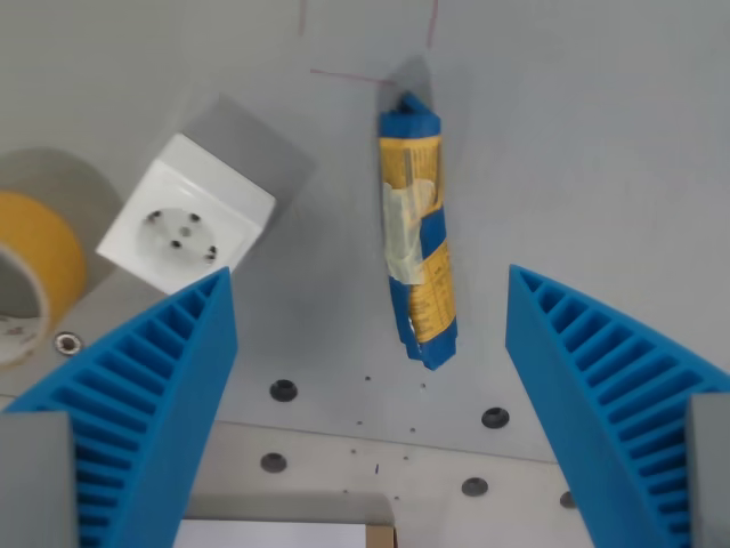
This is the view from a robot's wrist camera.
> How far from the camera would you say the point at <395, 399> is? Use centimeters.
45.0 cm
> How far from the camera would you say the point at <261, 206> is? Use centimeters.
36.8 cm
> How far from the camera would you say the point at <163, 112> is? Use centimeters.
36.7 cm
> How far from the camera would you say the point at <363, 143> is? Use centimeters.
37.4 cm
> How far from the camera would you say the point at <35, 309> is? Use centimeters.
41.9 cm
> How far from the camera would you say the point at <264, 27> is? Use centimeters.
34.8 cm
